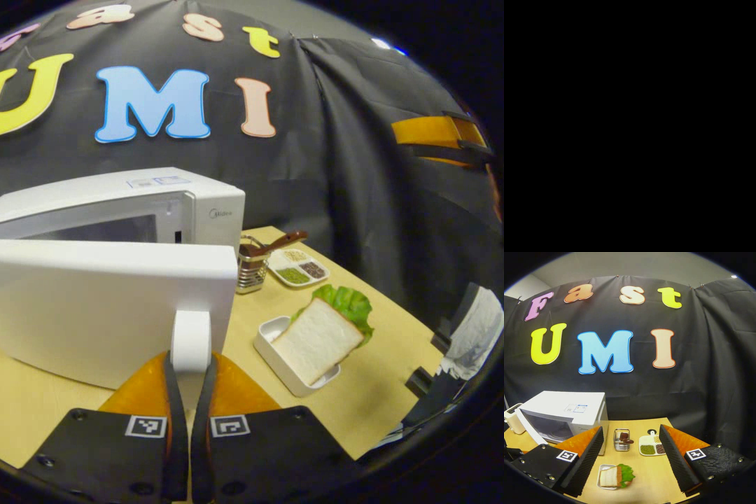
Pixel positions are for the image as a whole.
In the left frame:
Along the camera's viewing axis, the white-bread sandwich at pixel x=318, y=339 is 30cm out.
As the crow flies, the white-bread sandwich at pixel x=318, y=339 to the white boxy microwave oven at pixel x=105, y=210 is 35cm.
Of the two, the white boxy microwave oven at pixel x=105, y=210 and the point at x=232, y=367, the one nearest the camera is the point at x=232, y=367.
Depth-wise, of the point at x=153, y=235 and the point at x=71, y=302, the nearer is the point at x=71, y=302.
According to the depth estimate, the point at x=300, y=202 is 94cm from the camera.
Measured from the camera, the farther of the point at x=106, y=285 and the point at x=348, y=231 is the point at x=348, y=231.
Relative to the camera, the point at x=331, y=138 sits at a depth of 84cm.
